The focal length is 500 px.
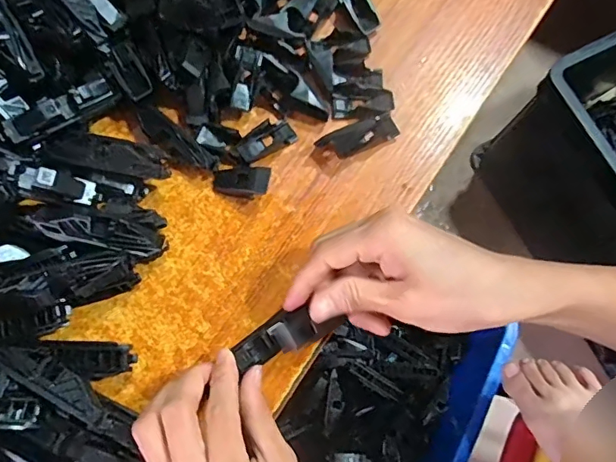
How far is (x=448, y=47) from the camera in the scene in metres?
0.364

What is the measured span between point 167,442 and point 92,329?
0.097m

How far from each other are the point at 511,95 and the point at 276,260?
31.67 inches

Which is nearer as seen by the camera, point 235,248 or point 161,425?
point 161,425

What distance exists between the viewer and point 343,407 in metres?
0.640

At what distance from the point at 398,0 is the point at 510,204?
617 millimetres

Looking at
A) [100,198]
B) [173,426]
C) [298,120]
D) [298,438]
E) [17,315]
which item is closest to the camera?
[173,426]

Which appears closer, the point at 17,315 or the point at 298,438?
the point at 17,315

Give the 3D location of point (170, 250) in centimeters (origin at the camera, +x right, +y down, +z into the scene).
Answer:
(-8.9, 1.3, 32.0)

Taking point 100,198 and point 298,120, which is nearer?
point 100,198

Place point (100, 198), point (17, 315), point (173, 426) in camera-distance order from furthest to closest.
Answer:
point (100, 198) > point (17, 315) > point (173, 426)

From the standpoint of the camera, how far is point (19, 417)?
269 millimetres

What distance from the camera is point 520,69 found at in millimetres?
970

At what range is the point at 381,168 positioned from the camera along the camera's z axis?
340mm

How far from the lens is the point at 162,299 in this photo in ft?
1.026

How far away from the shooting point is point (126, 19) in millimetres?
327

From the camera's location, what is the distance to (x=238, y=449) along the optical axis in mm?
247

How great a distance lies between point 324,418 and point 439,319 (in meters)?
0.425

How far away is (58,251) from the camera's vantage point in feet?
0.954

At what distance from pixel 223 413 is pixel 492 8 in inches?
13.10

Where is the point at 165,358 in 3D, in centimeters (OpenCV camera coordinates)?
(-8.8, 7.9, 30.4)

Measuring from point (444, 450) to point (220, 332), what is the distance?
444mm

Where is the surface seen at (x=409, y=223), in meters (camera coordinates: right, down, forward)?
(0.052, -0.004, 0.258)
